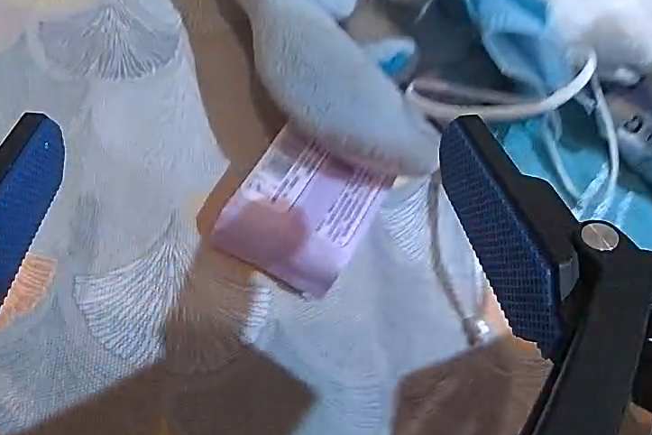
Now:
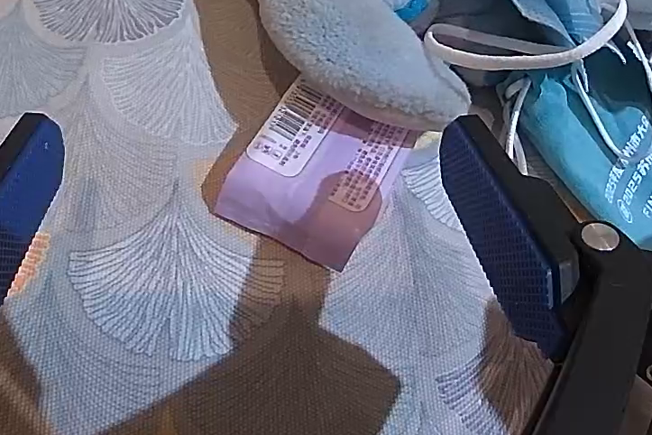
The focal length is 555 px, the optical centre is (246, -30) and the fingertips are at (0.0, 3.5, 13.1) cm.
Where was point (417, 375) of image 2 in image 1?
[388, 393]
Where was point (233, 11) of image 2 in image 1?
[226, 53]
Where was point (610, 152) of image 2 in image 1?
[569, 194]
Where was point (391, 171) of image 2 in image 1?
[370, 211]
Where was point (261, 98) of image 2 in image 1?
[253, 140]
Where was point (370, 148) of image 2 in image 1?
[351, 190]
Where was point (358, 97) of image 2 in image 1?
[343, 143]
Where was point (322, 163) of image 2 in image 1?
[308, 202]
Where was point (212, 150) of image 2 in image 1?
[206, 185]
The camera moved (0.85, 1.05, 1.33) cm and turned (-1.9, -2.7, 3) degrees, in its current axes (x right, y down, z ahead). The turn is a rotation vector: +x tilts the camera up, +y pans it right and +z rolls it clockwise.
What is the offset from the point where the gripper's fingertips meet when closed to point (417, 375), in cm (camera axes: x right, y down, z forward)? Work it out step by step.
Same point in image 1: (388, 393)
Lens distortion: too large to triangulate
Estimated depth ≈ 10.9 cm
Right of the camera ≈ 4.4 cm
Down from the camera ≈ 10.3 cm
From the fingertips = (right, down, depth) - fingertips = (4.4, 10.3, 10.9) - (0.0, 3.5, 13.1) = (4.4, 6.8, -2.2) cm
Between the fingers? no
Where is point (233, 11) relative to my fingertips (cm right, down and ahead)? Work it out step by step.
Same point in image 1: (226, 53)
Lens distortion: small
Without the rotation = (226, 53) rotated by (1.9, 2.7, -3) degrees = (256, 34)
Shift in x = 256 - 233 = 23 px
Pixels from centre = 256 - 246 = 10 px
Depth = (focal length · move right - pixels from centre · move ahead) / shift = (555 · 0.85 - 10 · 1.33) / 23 = (471.75 - 13.3) / 23 = 458.45 / 23 = 19.9 cm
Right of the camera = (x - centre x) · depth / focal length = (233 - 246) · 19.9 / 555 = -0.5 cm
Down from the camera = (y - centre y) · depth / focal length = (11 - (-30)) · 19.9 / 555 = 1.5 cm
From the fingertips = (right, down, depth) - fingertips = (-0.5, 1.5, 19.9) - (0.0, 3.5, 13.1) = (-0.5, -2.0, 6.8) cm
Between the fingers? no
